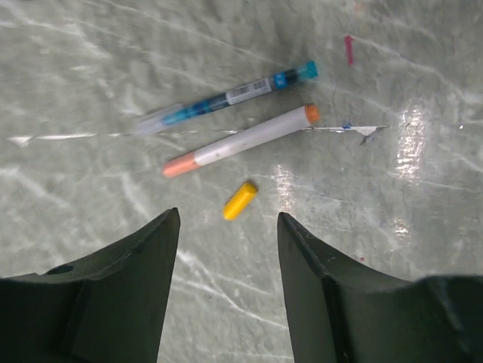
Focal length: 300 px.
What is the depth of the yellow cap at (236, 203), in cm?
23.0
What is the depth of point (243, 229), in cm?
24.0
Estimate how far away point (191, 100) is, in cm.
21.5
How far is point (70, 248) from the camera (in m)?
0.307
